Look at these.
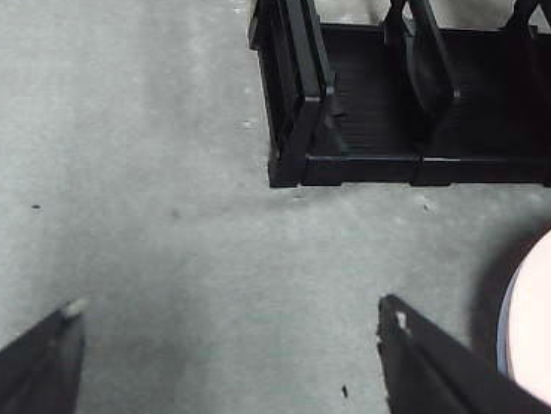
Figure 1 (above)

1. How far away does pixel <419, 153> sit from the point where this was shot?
38.9 centimetres
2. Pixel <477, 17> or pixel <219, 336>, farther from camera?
Pixel <477, 17>
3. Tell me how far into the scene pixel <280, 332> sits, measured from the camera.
34.0 centimetres
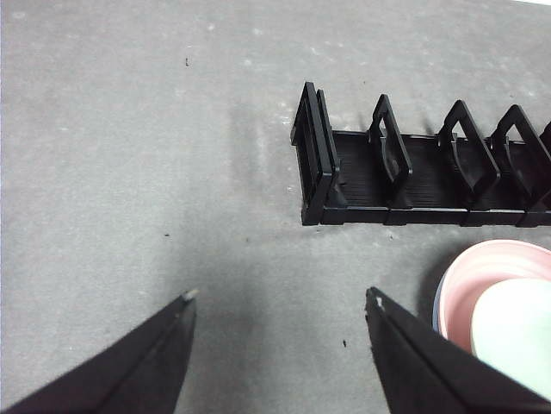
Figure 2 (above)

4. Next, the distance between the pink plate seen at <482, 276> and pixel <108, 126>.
40.1 centimetres
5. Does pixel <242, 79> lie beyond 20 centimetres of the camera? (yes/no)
Yes
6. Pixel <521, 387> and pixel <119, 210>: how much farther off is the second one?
28.7 centimetres
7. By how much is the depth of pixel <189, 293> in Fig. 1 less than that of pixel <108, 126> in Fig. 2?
7.3 centimetres
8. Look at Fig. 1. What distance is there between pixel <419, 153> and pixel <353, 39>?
9.7 centimetres
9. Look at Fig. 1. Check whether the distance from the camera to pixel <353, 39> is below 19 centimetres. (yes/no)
No
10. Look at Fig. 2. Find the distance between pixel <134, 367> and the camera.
8.1 centimetres
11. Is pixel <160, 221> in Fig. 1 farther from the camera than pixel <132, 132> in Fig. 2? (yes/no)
No
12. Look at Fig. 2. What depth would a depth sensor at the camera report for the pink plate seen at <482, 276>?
36.5 centimetres
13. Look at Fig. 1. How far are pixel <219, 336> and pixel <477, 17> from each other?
31.2 centimetres
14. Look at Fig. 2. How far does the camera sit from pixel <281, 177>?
41.2 centimetres
